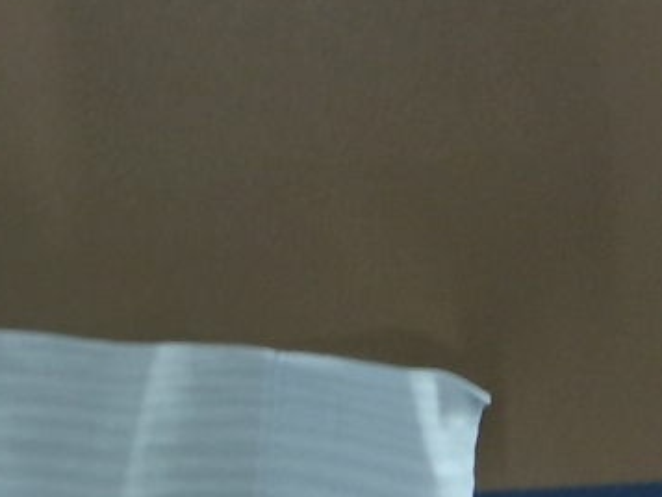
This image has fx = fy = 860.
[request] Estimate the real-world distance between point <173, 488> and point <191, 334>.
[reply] 0.035 m
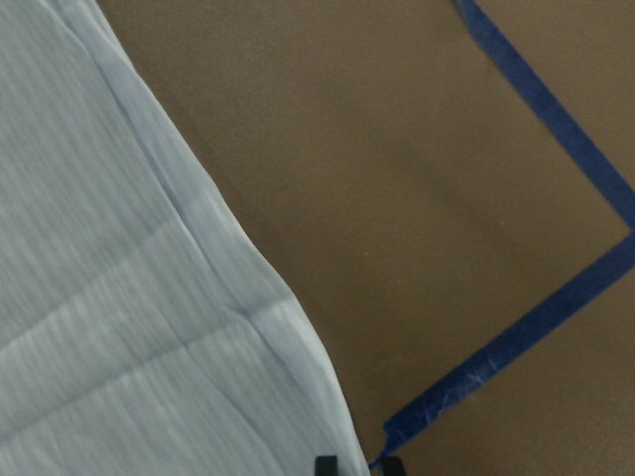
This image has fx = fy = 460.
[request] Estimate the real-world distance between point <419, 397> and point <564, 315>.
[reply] 0.059 m
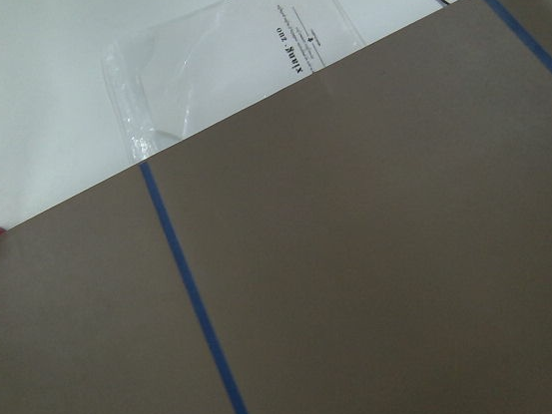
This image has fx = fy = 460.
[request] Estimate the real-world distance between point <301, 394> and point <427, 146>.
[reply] 0.248 m
